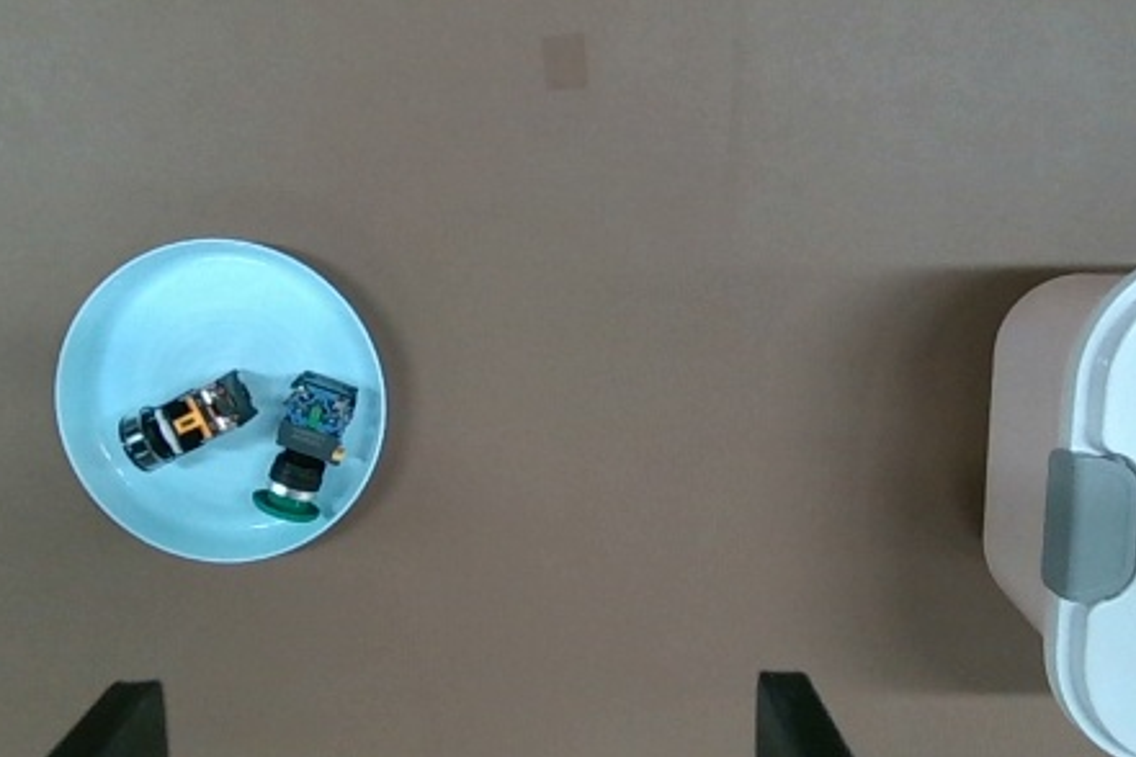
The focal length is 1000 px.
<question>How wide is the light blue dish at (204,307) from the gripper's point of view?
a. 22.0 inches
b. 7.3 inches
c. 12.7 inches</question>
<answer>b.</answer>
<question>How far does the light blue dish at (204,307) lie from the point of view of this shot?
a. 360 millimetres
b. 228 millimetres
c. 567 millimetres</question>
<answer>c.</answer>
